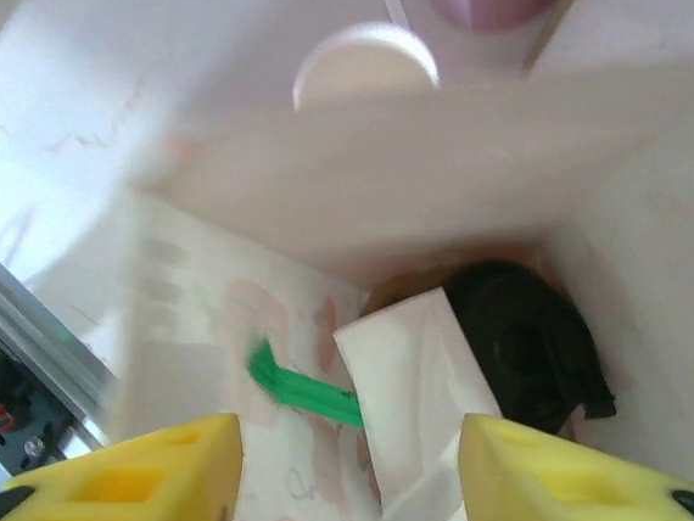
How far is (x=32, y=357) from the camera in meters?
0.42

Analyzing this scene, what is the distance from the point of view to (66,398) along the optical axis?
1.324 ft

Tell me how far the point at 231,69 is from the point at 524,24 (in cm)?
23.9

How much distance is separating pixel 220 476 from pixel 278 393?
0.310ft

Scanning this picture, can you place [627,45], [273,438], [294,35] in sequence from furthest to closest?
1. [294,35]
2. [627,45]
3. [273,438]

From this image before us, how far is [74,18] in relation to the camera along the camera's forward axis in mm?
477

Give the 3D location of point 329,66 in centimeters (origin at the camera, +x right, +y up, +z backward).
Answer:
(-1.1, 12.1, -29.8)

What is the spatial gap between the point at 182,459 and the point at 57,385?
1.355ft

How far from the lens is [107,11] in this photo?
18.36 inches

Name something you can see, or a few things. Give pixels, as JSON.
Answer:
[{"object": "green stick", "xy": [304, 395]}, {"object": "white folded paper", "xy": [414, 364]}]

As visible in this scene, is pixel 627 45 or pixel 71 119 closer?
pixel 627 45

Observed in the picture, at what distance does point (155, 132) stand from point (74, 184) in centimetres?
9.4

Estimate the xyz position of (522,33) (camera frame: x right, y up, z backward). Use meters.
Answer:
(0.130, 0.167, -0.352)

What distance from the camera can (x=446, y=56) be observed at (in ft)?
1.20

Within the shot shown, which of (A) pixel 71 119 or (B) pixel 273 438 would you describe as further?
(A) pixel 71 119

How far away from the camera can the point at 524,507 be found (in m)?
0.06

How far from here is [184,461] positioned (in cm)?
7.0

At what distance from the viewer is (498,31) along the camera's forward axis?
1.167 ft
